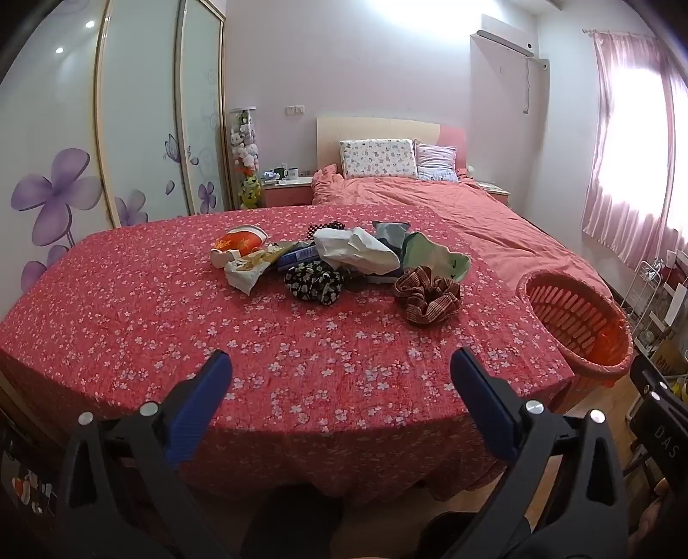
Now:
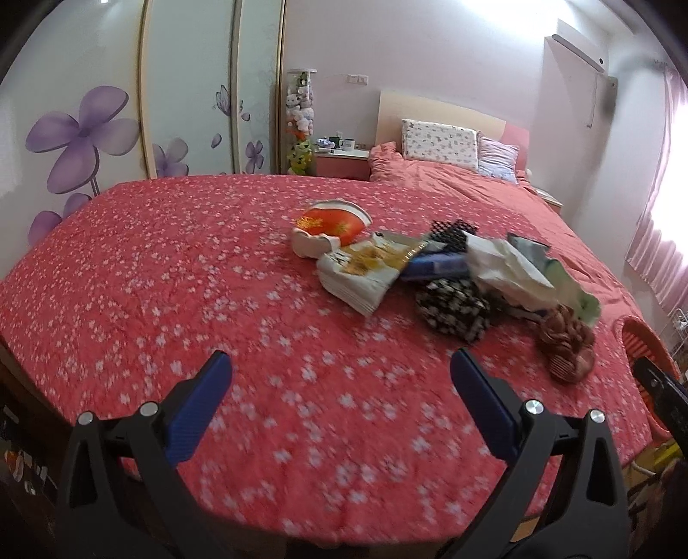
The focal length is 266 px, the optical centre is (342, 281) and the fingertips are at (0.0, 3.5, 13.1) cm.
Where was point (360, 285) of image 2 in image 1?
[244, 276]
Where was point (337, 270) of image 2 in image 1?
[233, 270]
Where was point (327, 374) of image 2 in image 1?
[223, 331]
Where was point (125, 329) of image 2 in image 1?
[108, 327]
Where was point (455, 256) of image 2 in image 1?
[313, 246]
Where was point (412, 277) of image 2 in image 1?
[283, 266]
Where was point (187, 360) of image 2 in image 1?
[145, 335]
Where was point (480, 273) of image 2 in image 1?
[325, 253]
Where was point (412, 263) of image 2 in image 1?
[282, 257]
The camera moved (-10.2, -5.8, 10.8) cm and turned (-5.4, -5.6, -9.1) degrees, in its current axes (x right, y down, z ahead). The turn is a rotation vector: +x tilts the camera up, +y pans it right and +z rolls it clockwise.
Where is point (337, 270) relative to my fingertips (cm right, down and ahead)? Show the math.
In image 1: (233, 270)
Lens distortion: too large to triangulate
Estimated depth: about 24.3 cm
Right of the camera = (x - centre x) * depth / focal length = (337 - 342) * 24.3 / 266 = -0.5 cm
Down from the camera = (y - centre y) * depth / focal length = (270 - 281) * 24.3 / 266 = -1.0 cm
Offset = (right, down, depth) - fingertips = (-0.5, -1.0, 24.3) - (0.0, 3.5, 13.1) = (-0.5, -4.5, 11.2) cm
Between the fingers? no
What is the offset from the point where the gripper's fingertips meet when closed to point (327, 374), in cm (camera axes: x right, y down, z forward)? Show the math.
In image 1: (223, 331)
Lens distortion: small
Without the rotation = (223, 331) rotated by (5.4, 5.6, 9.1) degrees = (250, 288)
Shift in y = 288 - 374 = -86 px
Pixels from centre = 288 - 281 = 7 px
Depth = (focal length * move down - pixels from centre * move ahead) / shift = (266 * (-5.8) - 7 * 10.8) / (-86) = (-1542.8 - 75.6) / (-86) = -1618.4 / (-86) = 18.8 cm
Right of the camera: about -1.1 cm
Down from the camera: about 6.8 cm
Offset = (right, down, depth) - fingertips = (-1.1, 6.8, 18.8) - (0.0, 3.5, 13.1) = (-1.1, 3.3, 5.7) cm
Between the fingers? no
